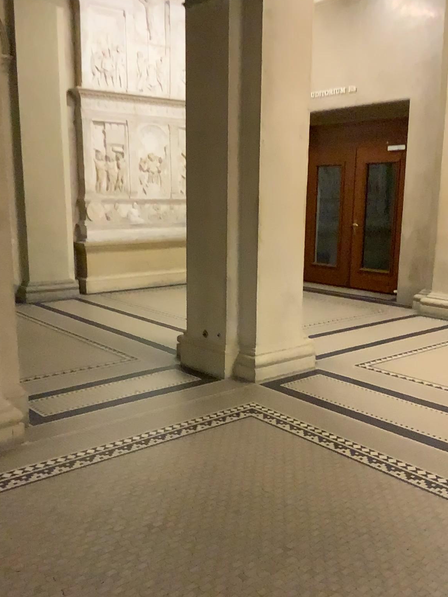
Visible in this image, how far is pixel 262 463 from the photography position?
137 inches

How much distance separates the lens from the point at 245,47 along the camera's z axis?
4728 mm

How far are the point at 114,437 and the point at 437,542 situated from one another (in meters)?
1.96

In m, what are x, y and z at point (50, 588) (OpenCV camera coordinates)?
(-0.66, 1.11, 2.34)

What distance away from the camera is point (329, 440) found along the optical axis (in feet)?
12.5

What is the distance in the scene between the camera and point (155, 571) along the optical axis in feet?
8.06

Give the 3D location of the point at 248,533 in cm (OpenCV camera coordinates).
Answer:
(11, 105, 275)

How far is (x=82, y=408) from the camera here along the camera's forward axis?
4268 mm

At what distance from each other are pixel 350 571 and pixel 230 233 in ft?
9.74

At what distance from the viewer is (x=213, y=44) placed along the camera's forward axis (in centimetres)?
473

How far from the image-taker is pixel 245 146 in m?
4.84

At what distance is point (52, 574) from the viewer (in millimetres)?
2425

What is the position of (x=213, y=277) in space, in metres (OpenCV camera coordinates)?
(-0.09, -0.17, 4.98)

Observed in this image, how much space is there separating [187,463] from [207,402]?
979mm

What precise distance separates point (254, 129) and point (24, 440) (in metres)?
2.82

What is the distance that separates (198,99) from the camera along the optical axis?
4.91 m
